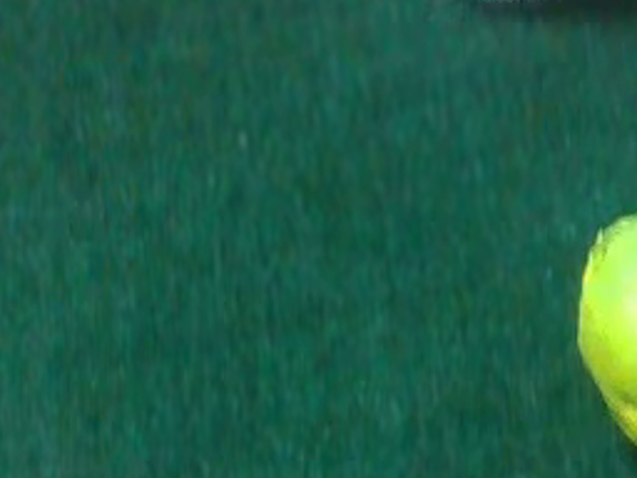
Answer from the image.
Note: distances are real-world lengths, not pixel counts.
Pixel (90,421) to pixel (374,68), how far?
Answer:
14.9 cm
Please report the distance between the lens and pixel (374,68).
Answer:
48.3 cm
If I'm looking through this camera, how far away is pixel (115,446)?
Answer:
40.7 cm
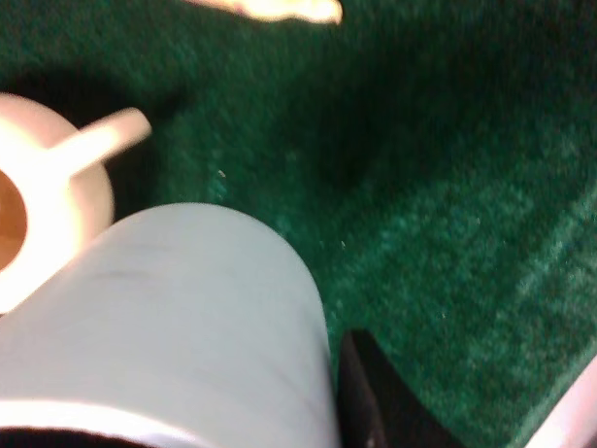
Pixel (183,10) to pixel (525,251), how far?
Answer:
18.7 cm
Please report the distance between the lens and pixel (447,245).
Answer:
27.5 cm
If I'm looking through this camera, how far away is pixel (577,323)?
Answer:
28.4 cm
